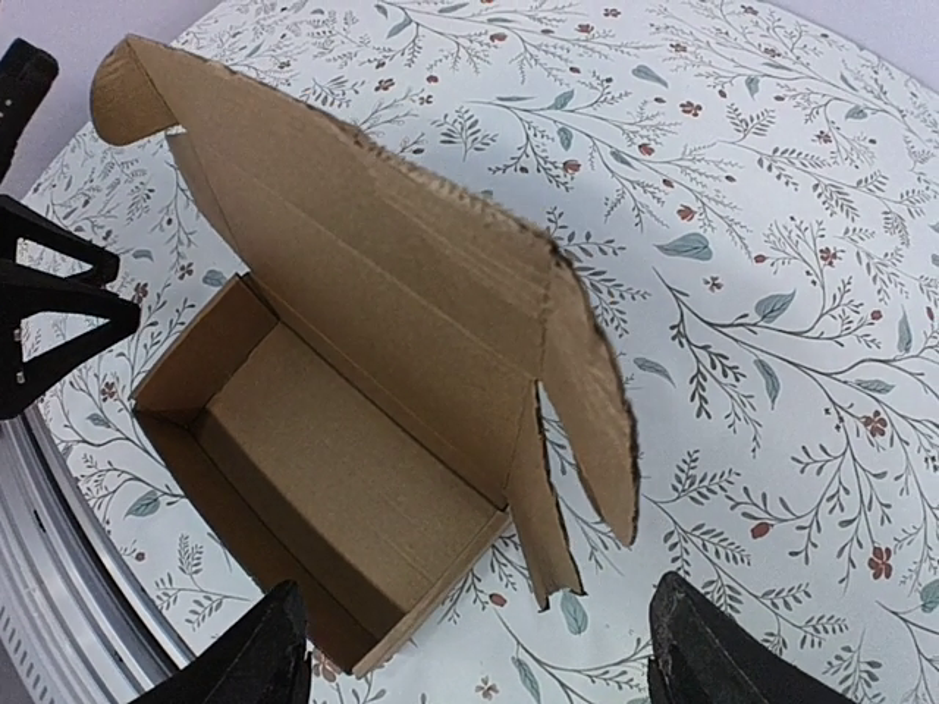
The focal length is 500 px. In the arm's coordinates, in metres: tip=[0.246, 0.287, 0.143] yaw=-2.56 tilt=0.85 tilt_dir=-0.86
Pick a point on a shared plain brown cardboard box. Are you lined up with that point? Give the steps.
Shared plain brown cardboard box: pixel (344, 414)
Going straight down, the gripper lands at: (518, 575)
Error right in the picture ≈ -0.089 m
Error up in the picture ≈ 0.083 m
Picture right, in the arm's axes = (cos(yaw), sin(yaw)) = (cos(-2.56), sin(-2.56)) = (-0.836, -0.549)
Picture up, in the arm's axes = (-sin(yaw), cos(yaw)) = (0.549, -0.836)
Move = error right × picture right + error up × picture up = -0.089 × (-0.836, -0.549) + 0.083 × (0.549, -0.836) = (0.120, -0.021) m
New position = tip + move = (0.246, 0.287) + (0.120, -0.021) = (0.366, 0.266) m
Distance to move = √(0.120² + (-0.021)²) = 0.122 m
Lined up (within 0.02 m)? 0.122 ≥ 0.02, so no
